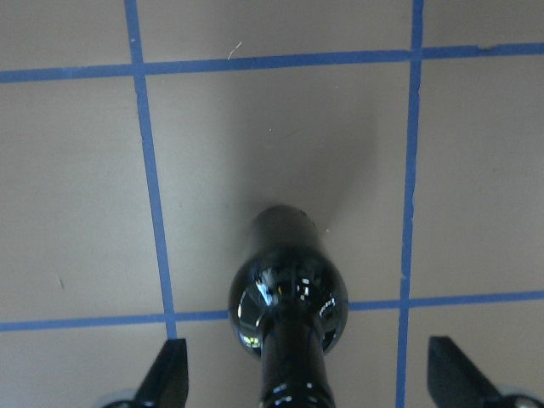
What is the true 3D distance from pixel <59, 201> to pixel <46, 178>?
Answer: About 2.4 cm.
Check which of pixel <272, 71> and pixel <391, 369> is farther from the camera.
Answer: Pixel <391, 369>.
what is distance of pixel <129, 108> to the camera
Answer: About 34.8 cm.
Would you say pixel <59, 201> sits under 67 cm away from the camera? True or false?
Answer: True.
